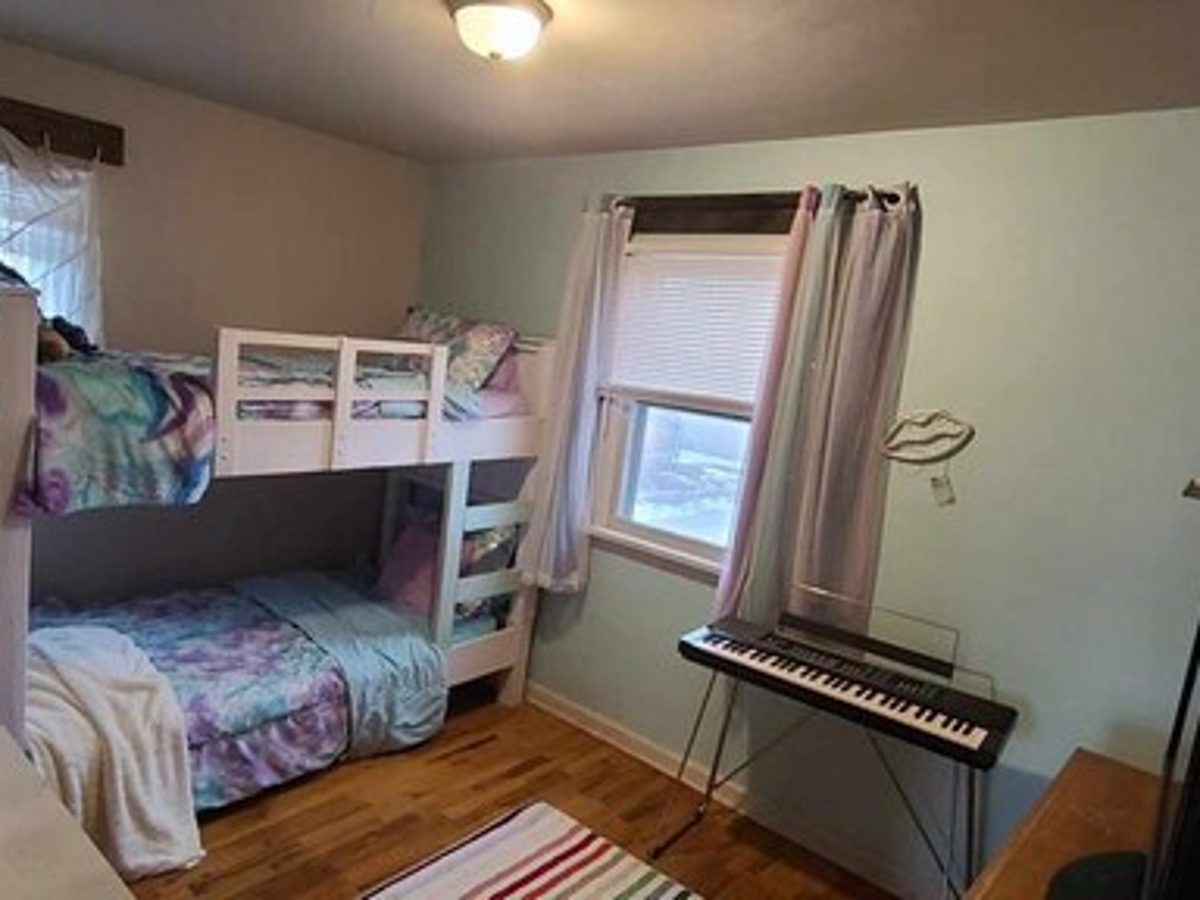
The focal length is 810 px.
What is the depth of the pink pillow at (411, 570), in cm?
315.1
